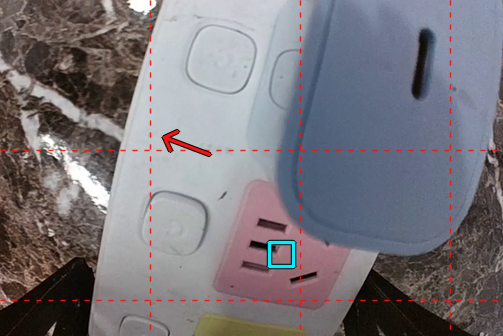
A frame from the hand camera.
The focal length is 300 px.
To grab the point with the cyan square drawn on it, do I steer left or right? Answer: right
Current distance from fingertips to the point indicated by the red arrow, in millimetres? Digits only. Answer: 57
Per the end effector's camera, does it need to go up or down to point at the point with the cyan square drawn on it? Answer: up
